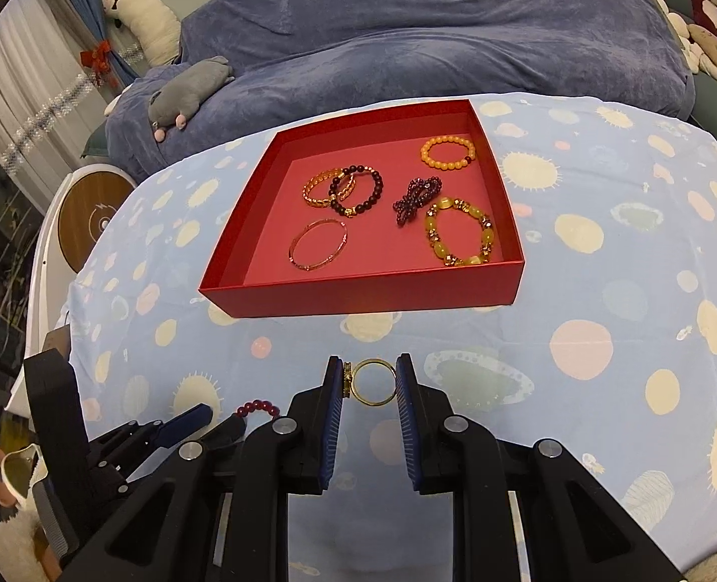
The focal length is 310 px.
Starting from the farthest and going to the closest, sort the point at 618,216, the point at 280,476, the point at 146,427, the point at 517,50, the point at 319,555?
the point at 517,50 → the point at 618,216 → the point at 146,427 → the point at 319,555 → the point at 280,476

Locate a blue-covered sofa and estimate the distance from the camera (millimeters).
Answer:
(419, 28), 797 millimeters

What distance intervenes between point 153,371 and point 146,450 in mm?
128

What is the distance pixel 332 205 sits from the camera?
0.308 meters

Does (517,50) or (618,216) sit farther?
(517,50)

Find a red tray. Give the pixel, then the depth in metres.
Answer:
(368, 294), 0.210 metres

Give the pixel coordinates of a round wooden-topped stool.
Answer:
(92,214)

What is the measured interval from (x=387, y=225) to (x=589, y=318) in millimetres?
188

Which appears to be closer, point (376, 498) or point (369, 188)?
point (376, 498)

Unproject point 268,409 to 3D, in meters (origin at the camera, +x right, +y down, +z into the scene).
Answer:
(-0.067, 0.088, 0.213)

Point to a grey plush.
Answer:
[187, 88]

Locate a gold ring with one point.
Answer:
(375, 383)

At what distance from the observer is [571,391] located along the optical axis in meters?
0.159

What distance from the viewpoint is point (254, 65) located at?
1.096 m

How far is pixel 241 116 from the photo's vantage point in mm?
847

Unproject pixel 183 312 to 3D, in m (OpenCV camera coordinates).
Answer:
(-0.189, 0.023, 0.298)

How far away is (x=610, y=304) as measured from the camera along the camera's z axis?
6.92 inches

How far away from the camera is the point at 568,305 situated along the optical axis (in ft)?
0.618

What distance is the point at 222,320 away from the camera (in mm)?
275

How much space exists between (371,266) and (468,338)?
10.1 cm

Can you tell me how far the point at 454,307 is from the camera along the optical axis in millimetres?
213

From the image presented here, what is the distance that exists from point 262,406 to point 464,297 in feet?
0.547
